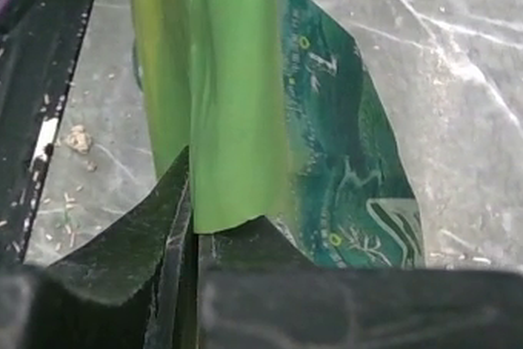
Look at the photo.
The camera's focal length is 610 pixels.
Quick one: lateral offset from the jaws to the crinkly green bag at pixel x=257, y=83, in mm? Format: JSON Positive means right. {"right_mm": 11}
